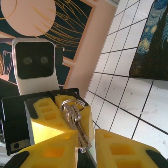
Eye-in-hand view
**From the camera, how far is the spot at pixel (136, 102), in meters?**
The spot at pixel (136, 102) sits about 0.37 meters away.

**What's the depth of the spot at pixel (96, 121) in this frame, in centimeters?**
It's about 53 centimeters away.

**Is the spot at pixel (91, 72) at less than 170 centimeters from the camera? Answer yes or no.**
yes

